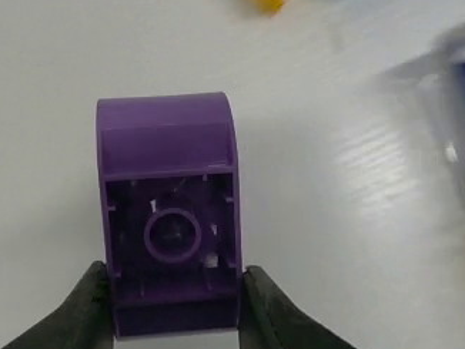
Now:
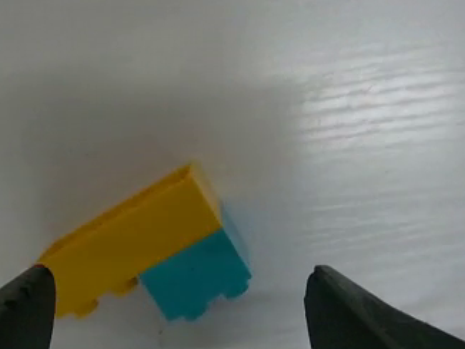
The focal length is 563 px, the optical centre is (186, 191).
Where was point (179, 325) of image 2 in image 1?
[353, 26]
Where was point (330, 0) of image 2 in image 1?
out of view
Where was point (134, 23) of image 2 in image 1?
out of view
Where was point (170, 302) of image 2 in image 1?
out of view
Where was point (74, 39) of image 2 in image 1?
out of view
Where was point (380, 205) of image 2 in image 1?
out of view
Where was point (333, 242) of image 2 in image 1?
out of view
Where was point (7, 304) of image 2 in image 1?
on the gripper
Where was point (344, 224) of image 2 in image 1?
out of view
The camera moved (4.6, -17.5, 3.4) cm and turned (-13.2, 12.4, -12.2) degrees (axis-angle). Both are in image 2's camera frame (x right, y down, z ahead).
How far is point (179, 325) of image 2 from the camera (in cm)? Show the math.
Match in image 1: (353, 26)
Lens distortion: small
Without the rotation = (353, 26) rotated by (13.2, -12.4, 12.2) degrees = (282, -86)
Shift in y = -86 - 325 = -411 px
Pixels from centre = -86 - 191 = -277 px
Depth = (focal length × move down - pixels from centre × move ahead) / shift = (563 × (-17.5) - (-277) × 3.4) / (-411) = (-9852.5 - (-941.8)) / (-411) = -8910.7 / (-411) = 21.7 cm
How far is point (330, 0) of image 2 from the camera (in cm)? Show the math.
Match in image 1: out of view, so can't triangulate
Depth by eye ≈ 18.8 cm
